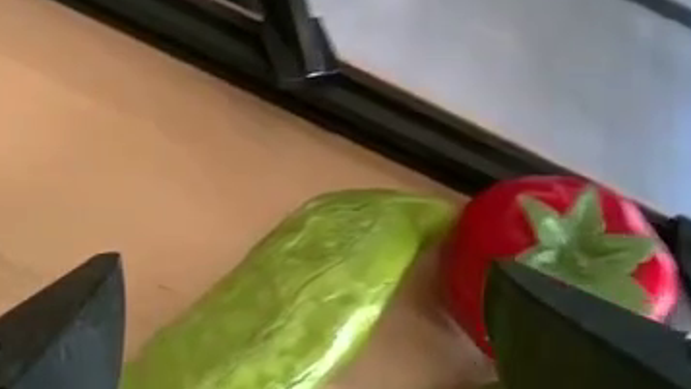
Measured only along the gripper's pointing direction, how far away from the fingertips is the tomato near [560, 254]?
0.081 m

Measured only along the gripper's pointing direction, how far away from the fingertips is the cucumber near [270, 333]?
0.064 m

lateral offset of the tomato near [560, 254] from the gripper fingers?
0.084 m right

How far left or right should I steer the arm to line up with the cucumber near [270, 333]?
0.007 m left

